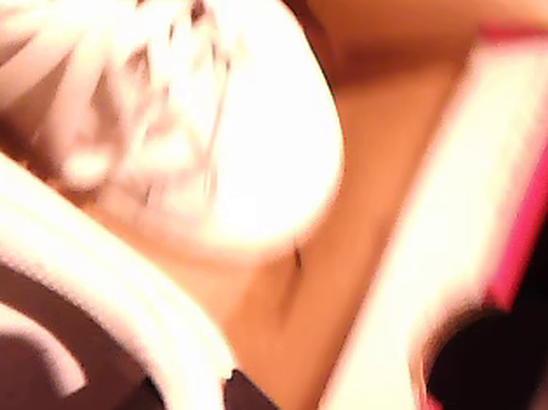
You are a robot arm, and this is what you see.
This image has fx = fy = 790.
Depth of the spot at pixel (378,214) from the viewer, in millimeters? Looks like 299 millimeters.
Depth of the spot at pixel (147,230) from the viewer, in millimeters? Looks like 284 millimeters.
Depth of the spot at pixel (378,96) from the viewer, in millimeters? Looks like 322 millimeters.
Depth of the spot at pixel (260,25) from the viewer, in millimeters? Looks like 266 millimeters.
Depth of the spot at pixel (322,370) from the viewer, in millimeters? Looks like 289 millimeters.
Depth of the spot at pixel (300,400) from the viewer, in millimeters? Looks like 291 millimeters.
